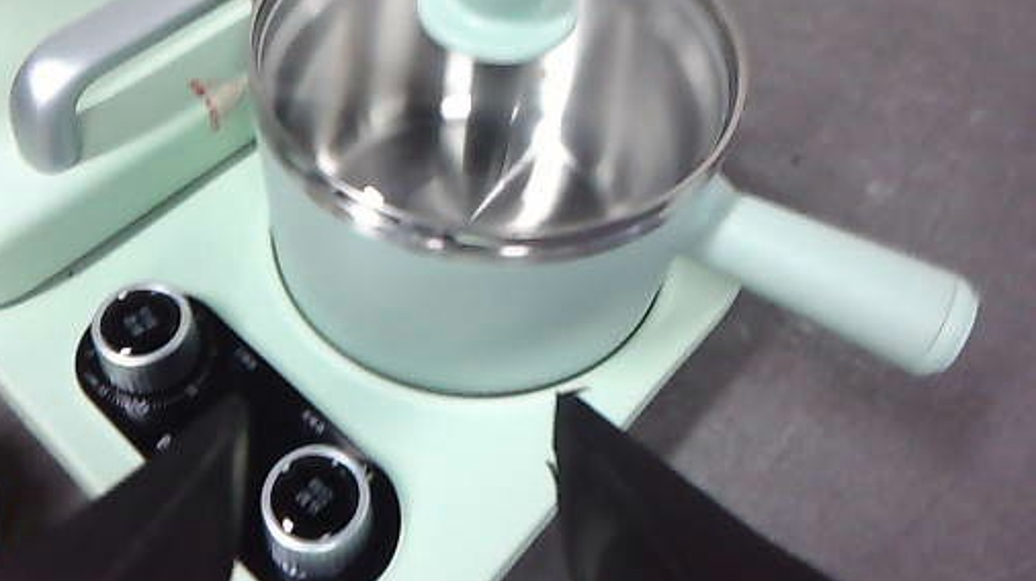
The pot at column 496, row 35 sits 27.5 centimeters from the camera.
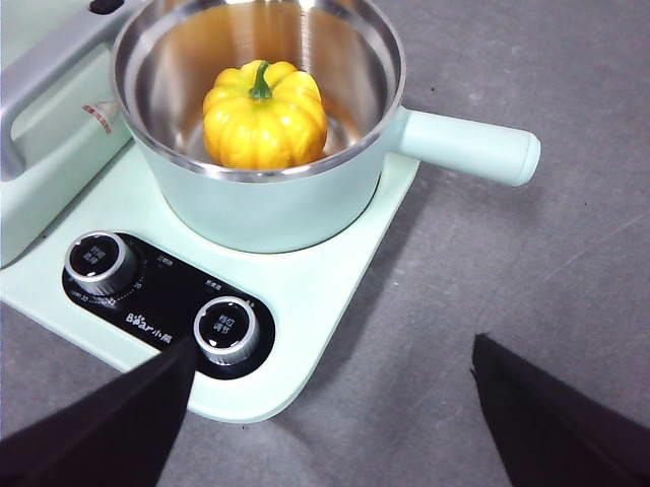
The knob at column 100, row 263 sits 26.0 centimeters from the camera.
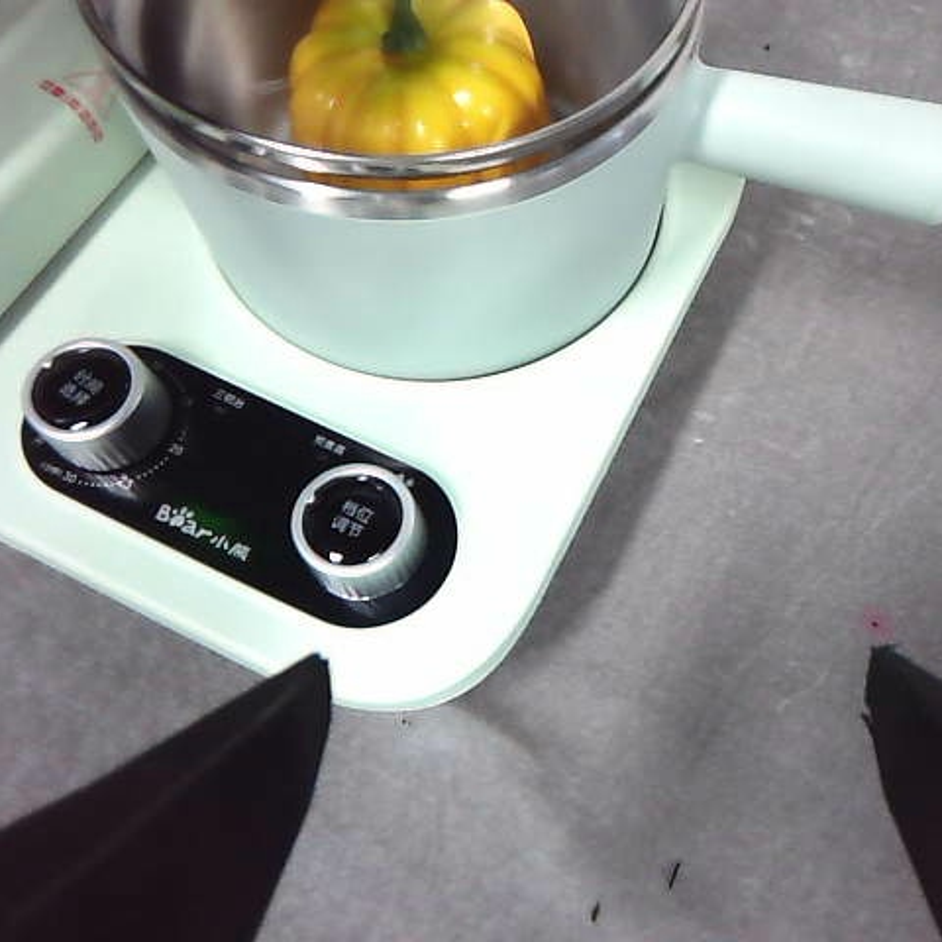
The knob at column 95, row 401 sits 24.7 centimeters from the camera.
